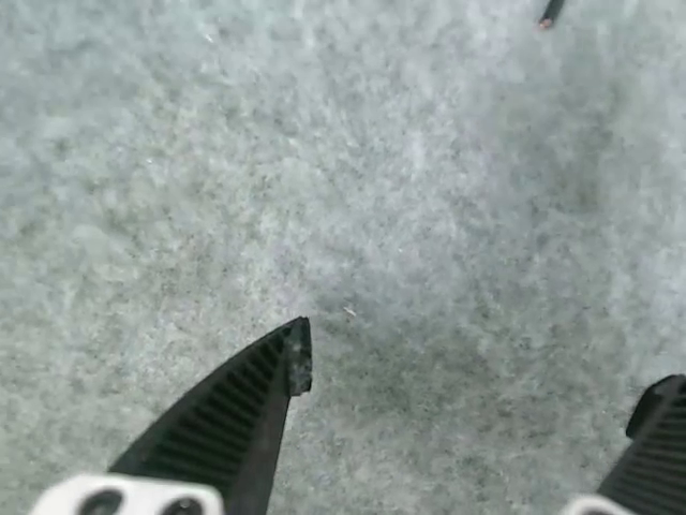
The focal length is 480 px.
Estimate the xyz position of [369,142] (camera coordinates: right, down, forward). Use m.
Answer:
(0.004, -0.030, 0.125)

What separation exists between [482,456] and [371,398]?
0.041 metres

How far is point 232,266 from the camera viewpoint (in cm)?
12.7

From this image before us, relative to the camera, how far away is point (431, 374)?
0.463ft

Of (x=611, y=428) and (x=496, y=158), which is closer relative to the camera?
(x=496, y=158)

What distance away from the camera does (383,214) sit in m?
0.129

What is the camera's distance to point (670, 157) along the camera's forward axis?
0.136m

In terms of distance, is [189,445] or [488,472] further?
[488,472]

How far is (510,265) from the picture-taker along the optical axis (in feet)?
0.449

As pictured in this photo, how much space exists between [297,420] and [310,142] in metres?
0.078

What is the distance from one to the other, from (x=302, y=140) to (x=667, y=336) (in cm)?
12.4

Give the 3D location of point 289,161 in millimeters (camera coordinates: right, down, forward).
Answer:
(-16, -25, 123)

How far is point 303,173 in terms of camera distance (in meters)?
0.125

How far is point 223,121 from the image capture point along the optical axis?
120mm

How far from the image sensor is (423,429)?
14.4 cm

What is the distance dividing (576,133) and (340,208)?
0.067 meters

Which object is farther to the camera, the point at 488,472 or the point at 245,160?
the point at 488,472

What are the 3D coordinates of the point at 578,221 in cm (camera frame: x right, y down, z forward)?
(6.4, -1.0, 13.7)

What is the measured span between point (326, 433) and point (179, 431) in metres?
0.062

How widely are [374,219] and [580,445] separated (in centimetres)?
9.9

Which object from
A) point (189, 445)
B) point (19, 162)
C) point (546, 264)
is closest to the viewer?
point (189, 445)

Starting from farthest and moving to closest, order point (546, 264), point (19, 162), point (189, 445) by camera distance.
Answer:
point (546, 264) → point (19, 162) → point (189, 445)

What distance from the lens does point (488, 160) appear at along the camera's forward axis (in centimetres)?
13.0
